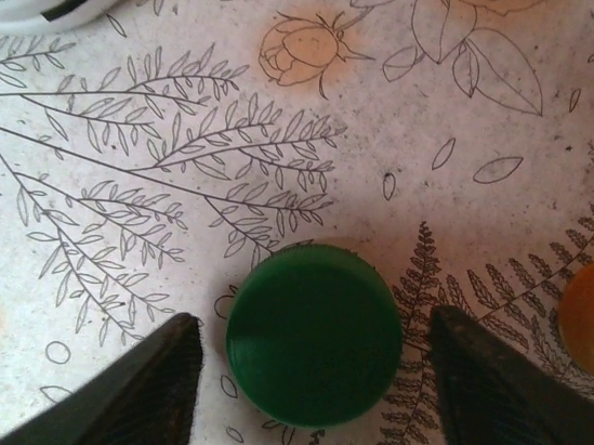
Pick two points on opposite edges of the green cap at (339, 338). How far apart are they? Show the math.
Actual size: about 3.9 cm
Edge pixels: (226, 325), (401, 346)
Apparent size = sqrt((401 - 226)^2 + (346 - 325)^2) = 176 px
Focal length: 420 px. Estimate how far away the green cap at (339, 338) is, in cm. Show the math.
Depth = focal length * actual size / apparent size = 420 * 3.9 / 176 = 9.3 cm
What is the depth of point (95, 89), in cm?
10.4
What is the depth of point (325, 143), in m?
0.10
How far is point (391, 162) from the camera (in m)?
0.10
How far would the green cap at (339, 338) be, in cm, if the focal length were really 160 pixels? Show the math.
Depth = focal length * actual size / apparent size = 160 * 3.9 / 176 = 3.5 cm
